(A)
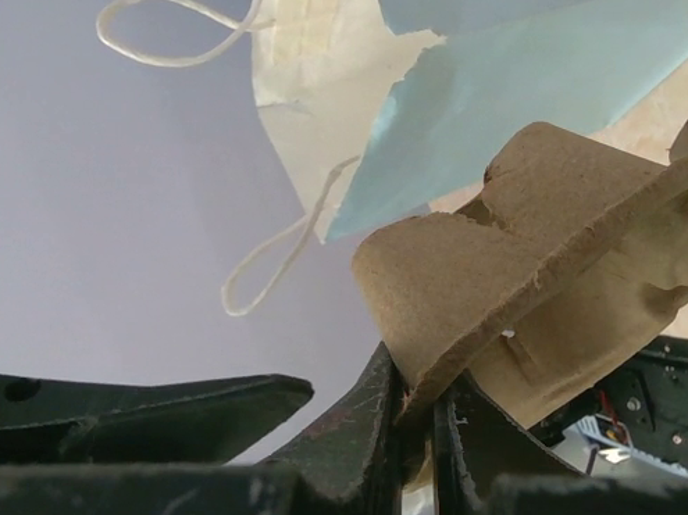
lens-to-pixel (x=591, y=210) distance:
10.9cm.
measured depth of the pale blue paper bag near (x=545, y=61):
28.8cm.
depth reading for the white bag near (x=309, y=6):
36.4cm.
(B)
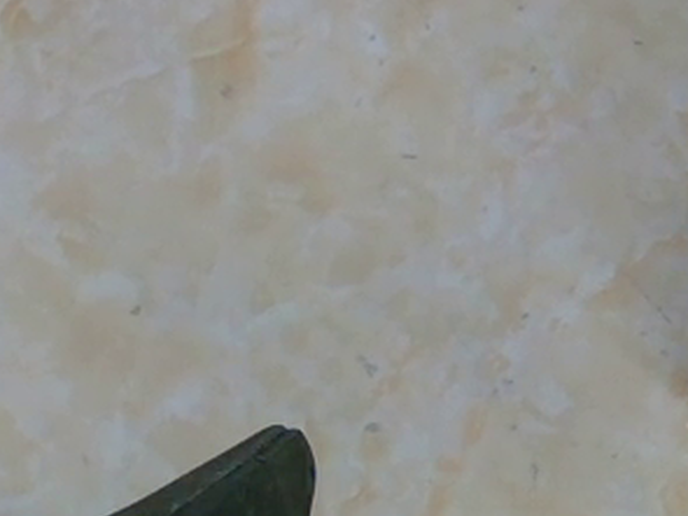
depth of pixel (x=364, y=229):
44.0cm.
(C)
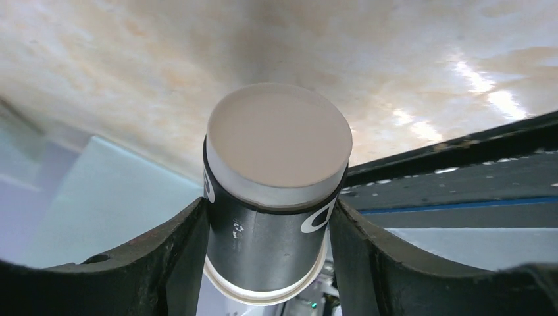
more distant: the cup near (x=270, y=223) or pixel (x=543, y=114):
Pixel (x=543, y=114).
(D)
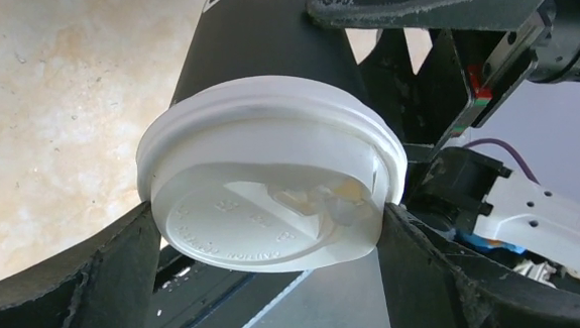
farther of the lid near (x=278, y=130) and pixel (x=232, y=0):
Pixel (x=232, y=0).
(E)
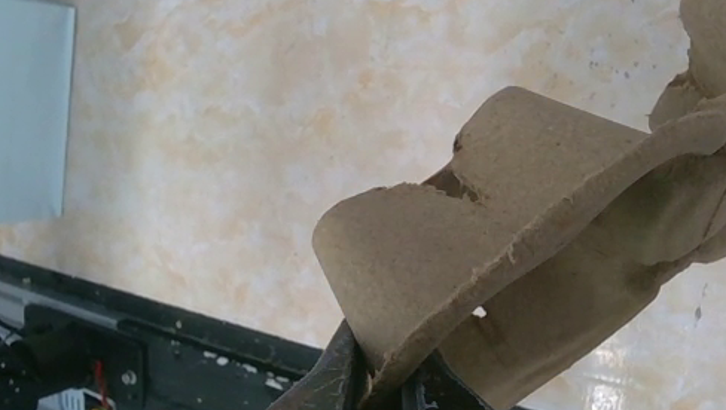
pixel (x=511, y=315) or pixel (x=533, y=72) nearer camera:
Pixel (x=511, y=315).
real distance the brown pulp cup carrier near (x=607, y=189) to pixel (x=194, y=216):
50.2cm.
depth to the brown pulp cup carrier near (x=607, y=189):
11.0cm.
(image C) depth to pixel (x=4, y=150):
45.2cm.
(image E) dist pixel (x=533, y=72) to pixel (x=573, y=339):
27.1cm.
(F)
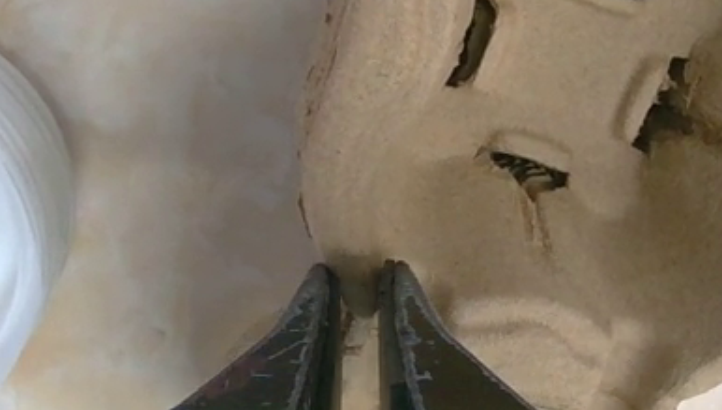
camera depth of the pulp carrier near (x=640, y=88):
18.0cm.
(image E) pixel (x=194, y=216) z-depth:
57.5cm.
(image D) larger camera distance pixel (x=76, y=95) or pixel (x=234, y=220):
Pixel (x=76, y=95).
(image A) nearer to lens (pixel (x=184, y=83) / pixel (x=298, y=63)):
Pixel (x=298, y=63).
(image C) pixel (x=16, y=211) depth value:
62.7cm.
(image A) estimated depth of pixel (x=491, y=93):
29.4cm.
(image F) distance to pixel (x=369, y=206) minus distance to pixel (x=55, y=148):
-5.3cm.
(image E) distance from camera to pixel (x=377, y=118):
45.9cm.
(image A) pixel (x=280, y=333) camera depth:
87.0cm.
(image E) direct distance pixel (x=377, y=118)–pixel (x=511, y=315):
32.0cm.
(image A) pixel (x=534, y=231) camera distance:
11.5cm.
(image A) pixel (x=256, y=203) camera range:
85.9cm.
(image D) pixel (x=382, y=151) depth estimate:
13.1cm.
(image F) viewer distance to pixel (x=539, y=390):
16.3cm.
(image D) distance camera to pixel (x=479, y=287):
8.0cm.
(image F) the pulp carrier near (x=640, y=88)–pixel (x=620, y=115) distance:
0.8cm.
